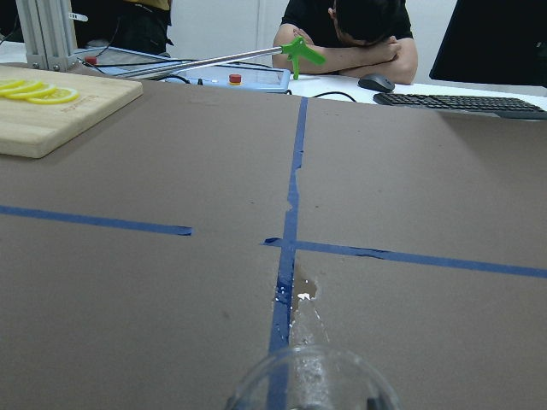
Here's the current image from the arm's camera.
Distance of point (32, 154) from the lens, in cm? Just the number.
36.4
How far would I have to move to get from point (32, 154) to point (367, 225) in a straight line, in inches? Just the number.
12.1
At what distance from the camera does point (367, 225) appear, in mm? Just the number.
320
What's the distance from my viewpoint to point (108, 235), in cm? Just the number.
27.8
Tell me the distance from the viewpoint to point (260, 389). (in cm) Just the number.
18.5
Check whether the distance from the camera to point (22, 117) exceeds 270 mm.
yes
